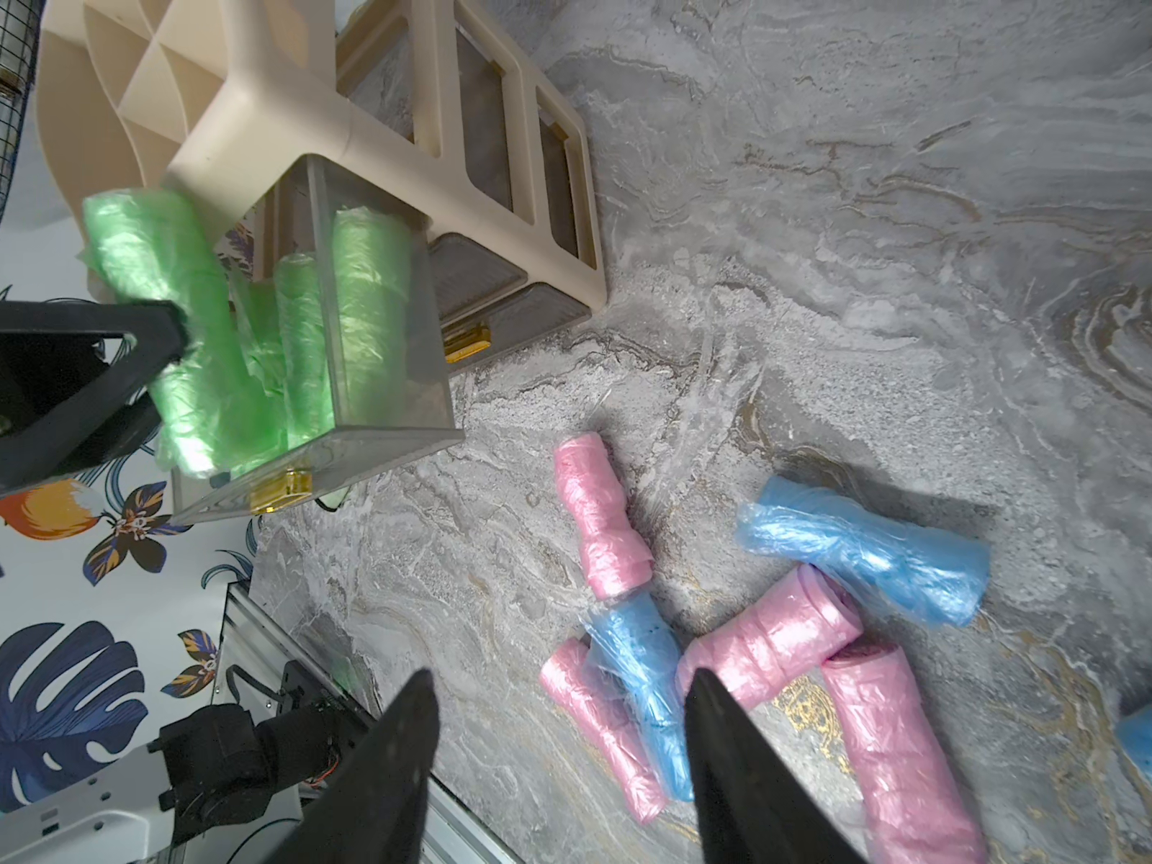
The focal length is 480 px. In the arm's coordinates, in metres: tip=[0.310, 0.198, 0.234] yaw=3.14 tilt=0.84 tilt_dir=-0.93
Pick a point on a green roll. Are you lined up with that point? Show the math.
Green roll: pixel (151, 250)
Going straight down, the gripper lands at: (777, 585)
Offset right in the picture ≈ -0.193 m
Offset up in the picture ≈ 0.136 m
Picture right, in the arm's axes = (cos(yaw), sin(yaw)) = (cos(3.14), sin(3.14)) = (-1.000, 0.002)
Picture up, in the arm's axes = (-sin(yaw), cos(yaw)) = (-0.002, -1.000)
Move = offset right × picture right + offset up × picture up = -0.193 × (-1.000, 0.002) + 0.136 × (-0.002, -1.000) = (0.193, -0.136) m
New position = tip + move = (0.310, 0.198) + (0.193, -0.136) = (0.503, 0.062) m
Length of the move = √(0.193² + (-0.136)²) = 0.236 m
Lined up (within 0.02 m)? 0.236 ≥ 0.02, so no
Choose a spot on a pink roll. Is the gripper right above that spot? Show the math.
Pink roll: pixel (799, 622)
Going straight down, the gripper lands at: (777, 585)
Offset right in the picture ≈ 0.011 m
Offset up in the picture ≈ -0.015 m
Picture right, in the arm's axes = (cos(yaw), sin(yaw)) = (cos(3.14), sin(3.14)) = (-1.000, 0.002)
Picture up, in the arm's axes = (-sin(yaw), cos(yaw)) = (-0.002, -1.000)
Move = offset right × picture right + offset up × picture up = 0.011 × (-1.000, 0.002) + (-0.015) × (-0.002, -1.000) = (-0.011, 0.015) m
New position = tip + move = (0.310, 0.198) + (-0.011, 0.015) = (0.299, 0.213) m
Length of the move = √((-0.011)² + 0.015²) = 0.019 m
Lined up (within 0.02 m)? 0.019 < 0.02, so yes
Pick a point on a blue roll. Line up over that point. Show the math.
Blue roll: pixel (919, 568)
Going straight down, the gripper lands at: (777, 585)
Offset right in the picture ≈ 0.062 m
Offset up in the picture ≈ 0.012 m
Picture right, in the arm's axes = (cos(yaw), sin(yaw)) = (cos(3.14), sin(3.14)) = (-1.000, 0.002)
Picture up, in the arm's axes = (-sin(yaw), cos(yaw)) = (-0.002, -1.000)
Move = offset right × picture right + offset up × picture up = 0.062 × (-1.000, 0.002) + 0.012 × (-0.002, -1.000) = (-0.062, -0.012) m
New position = tip + move = (0.310, 0.198) + (-0.062, -0.012) = (0.248, 0.186) m
Length of the move = √((-0.062)² + (-0.012)²) = 0.063 m
Lined up before the move (within 0.02 m)? 0.063 ≥ 0.02, so no
